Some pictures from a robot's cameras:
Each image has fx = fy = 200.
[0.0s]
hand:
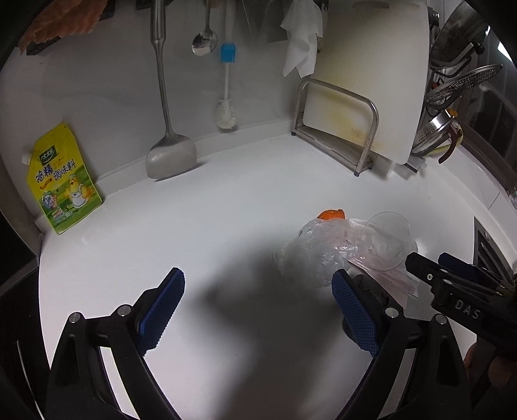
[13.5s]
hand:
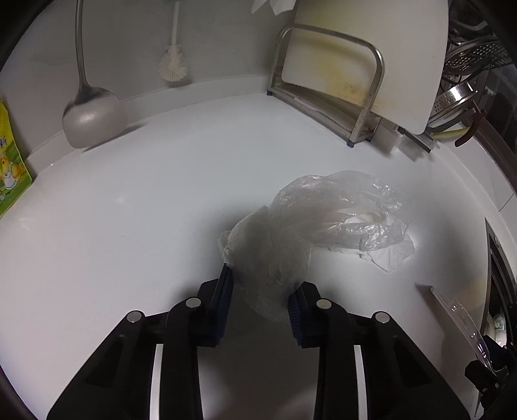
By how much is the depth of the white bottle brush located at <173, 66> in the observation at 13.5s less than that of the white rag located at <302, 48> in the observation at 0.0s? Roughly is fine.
5cm
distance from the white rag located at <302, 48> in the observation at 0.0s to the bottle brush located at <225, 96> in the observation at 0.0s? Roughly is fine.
18cm
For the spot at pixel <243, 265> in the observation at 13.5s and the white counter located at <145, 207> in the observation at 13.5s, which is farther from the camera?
the white counter located at <145, 207> in the observation at 13.5s
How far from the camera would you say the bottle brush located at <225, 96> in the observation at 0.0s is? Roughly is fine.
33cm
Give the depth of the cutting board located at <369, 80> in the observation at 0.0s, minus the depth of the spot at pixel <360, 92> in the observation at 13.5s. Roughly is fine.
6cm
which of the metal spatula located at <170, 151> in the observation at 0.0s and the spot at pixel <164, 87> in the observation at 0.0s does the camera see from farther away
the metal spatula located at <170, 151> in the observation at 0.0s
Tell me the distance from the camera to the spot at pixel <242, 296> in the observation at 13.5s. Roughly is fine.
13cm
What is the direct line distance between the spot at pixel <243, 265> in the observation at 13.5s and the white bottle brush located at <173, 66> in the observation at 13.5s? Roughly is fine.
30cm
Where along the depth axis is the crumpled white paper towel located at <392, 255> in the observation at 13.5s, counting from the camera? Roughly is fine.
16cm
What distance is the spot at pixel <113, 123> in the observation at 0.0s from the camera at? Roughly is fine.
24cm
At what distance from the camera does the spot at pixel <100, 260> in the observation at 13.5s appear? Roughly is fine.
12cm
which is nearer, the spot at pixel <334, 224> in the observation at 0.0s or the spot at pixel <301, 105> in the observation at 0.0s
the spot at pixel <334, 224> in the observation at 0.0s
